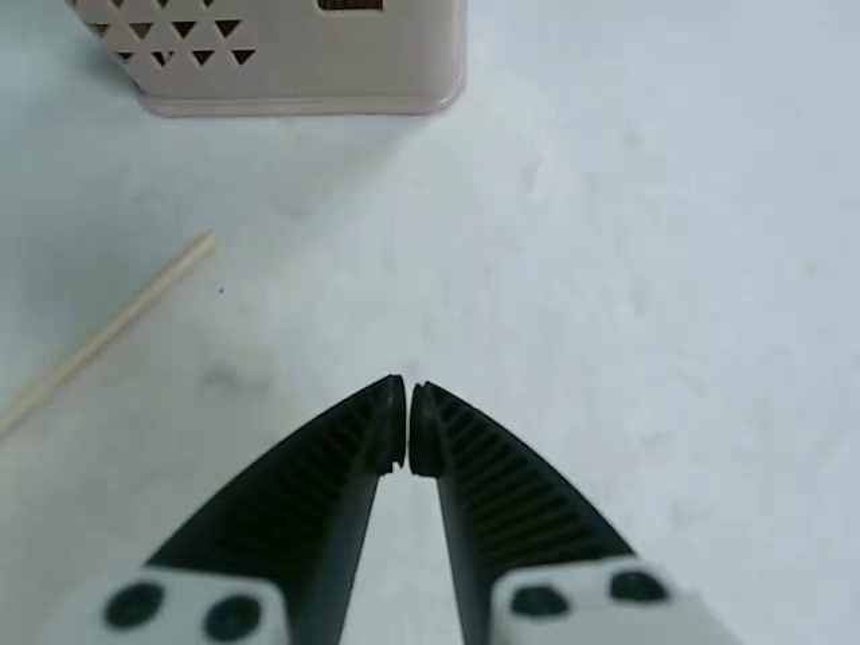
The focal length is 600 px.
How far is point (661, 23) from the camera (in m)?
0.27
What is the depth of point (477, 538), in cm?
9.0
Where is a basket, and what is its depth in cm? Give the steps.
Pixel: (296, 61)
Endpoints: (114, 58), (465, 58)
Size in pixels = 465 - 114 = 351 px
Physical size ≈ 13.6 cm
Depth = focal length * physical size / size in pixels = 600 * 13.6 / 351 = 23.2 cm
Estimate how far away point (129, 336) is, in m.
0.24
